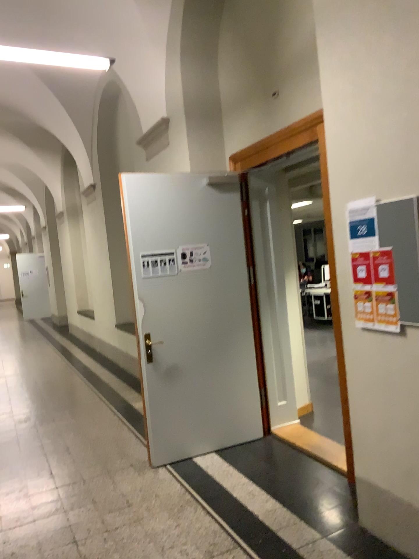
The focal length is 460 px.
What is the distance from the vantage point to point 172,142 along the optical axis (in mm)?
4352

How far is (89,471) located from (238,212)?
2.44 m

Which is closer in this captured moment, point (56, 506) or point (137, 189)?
point (56, 506)

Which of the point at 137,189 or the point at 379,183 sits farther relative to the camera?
the point at 137,189

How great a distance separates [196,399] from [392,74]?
9.11 feet

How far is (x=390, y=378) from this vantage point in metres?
2.36

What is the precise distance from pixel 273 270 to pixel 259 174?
0.88m

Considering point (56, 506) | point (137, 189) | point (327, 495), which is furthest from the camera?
point (137, 189)

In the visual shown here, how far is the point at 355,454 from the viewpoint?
269 cm

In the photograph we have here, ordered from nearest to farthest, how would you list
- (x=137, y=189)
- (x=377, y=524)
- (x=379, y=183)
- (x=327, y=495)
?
(x=379, y=183), (x=377, y=524), (x=327, y=495), (x=137, y=189)

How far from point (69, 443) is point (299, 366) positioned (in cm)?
223

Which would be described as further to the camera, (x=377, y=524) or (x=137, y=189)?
(x=137, y=189)

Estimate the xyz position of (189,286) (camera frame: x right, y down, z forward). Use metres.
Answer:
(-0.15, 0.10, 3.83)

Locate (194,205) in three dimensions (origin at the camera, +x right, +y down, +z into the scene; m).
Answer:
(-0.12, -0.56, 3.84)

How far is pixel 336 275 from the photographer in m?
2.64

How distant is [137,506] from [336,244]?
6.94 feet

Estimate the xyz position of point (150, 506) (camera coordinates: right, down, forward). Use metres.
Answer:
(-0.38, 1.53, 3.04)

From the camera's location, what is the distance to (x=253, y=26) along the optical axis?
3.73 meters

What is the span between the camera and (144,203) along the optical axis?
12.0 feet

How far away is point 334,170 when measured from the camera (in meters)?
2.56

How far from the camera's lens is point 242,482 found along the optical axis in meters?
3.22

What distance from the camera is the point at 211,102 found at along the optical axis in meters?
4.38

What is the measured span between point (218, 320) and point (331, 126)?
6.32 feet
